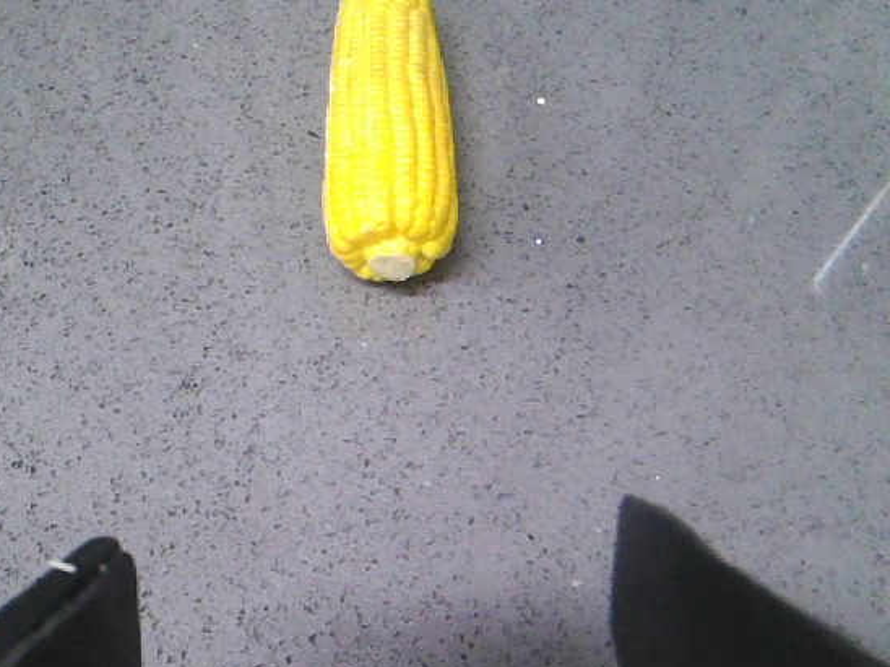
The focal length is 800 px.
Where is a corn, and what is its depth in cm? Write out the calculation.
Location: (390, 177)
Edge pixels: (327, 140), (452, 140)
Span in pixels = 452 − 327 = 125 px
Actual span ≈ 4.9 cm
Depth = focal length × actual span ÷ span in pixels = 800 × 4.9 ÷ 125 = 31.4 cm
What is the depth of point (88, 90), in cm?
37.3
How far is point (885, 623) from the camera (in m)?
0.26
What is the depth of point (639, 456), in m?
0.29
